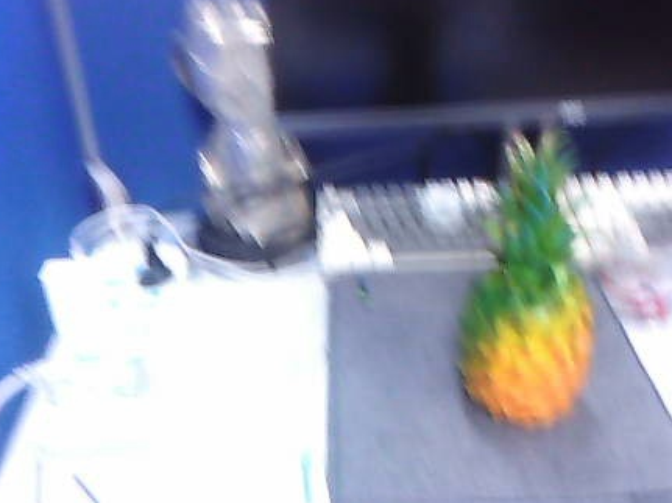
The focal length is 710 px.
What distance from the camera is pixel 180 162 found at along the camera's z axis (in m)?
0.893

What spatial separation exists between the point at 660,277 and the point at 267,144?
0.426 metres

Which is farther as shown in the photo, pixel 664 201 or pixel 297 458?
pixel 664 201

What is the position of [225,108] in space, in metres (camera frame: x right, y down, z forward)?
(-0.116, -0.150, 0.745)

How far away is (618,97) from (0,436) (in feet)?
2.158

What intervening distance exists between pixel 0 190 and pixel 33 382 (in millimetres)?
166

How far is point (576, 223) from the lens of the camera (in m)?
0.798

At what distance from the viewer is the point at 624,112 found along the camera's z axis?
741 millimetres

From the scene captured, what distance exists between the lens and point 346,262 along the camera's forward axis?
767 mm

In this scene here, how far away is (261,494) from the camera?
494mm

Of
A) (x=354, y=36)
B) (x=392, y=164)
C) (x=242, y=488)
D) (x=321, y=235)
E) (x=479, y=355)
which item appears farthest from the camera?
(x=392, y=164)

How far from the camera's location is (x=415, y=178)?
0.916m

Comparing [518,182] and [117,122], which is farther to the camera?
[117,122]

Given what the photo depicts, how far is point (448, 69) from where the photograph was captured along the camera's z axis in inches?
27.50

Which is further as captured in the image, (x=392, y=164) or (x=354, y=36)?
(x=392, y=164)

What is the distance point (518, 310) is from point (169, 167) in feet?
1.744

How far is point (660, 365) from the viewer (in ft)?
2.163

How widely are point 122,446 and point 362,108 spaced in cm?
38.8

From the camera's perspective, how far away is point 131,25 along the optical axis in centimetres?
80.3

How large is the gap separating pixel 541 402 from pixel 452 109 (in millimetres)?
316

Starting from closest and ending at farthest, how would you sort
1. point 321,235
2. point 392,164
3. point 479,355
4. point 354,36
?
point 479,355, point 354,36, point 321,235, point 392,164

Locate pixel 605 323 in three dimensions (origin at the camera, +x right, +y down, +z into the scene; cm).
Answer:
(25.6, 6.8, 67.3)

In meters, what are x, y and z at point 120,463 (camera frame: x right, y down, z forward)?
(-0.173, 0.171, 0.568)
